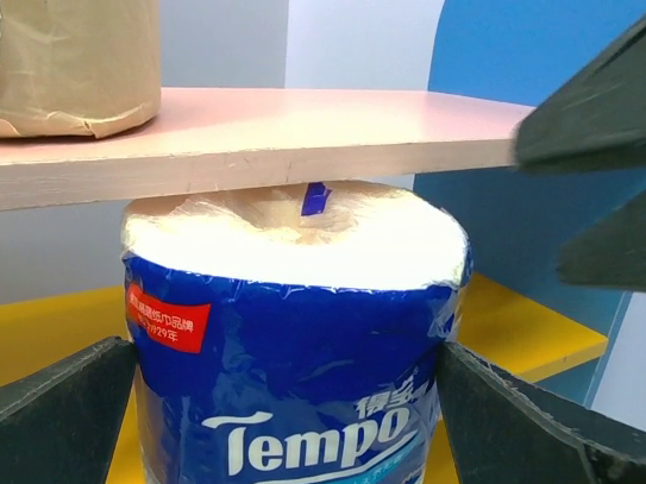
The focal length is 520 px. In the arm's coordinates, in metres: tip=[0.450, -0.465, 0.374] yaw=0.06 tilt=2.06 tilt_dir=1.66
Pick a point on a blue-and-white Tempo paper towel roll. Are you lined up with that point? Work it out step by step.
Blue-and-white Tempo paper towel roll: pixel (296, 282)
Where the gripper would land, going straight down: (281, 350)
Gap right in the picture ≈ 0.003 m
Gap up in the picture ≈ -0.023 m, after correcting for the viewing angle (in raw pixels, the point is above the landing spot)
Picture right, in the arm's axes = (cos(yaw), sin(yaw)) = (cos(0.06), sin(0.06)) = (0.998, 0.060)
Picture up, in the arm's axes = (-sin(yaw), cos(yaw)) = (-0.060, 0.998)
Move = gap right * picture right + gap up * picture up = 0.003 * (0.998, 0.060) + (-0.023) * (-0.060, 0.998) = (0.004, -0.023) m
Goal = tip + move = (0.450, -0.465) + (0.004, -0.023) = (0.454, -0.488) m
Distance to move = sqrt(0.004^2 + (-0.023)^2) = 0.023 m
Lined up (within 0.02 m)? 0.023 >= 0.02, so no
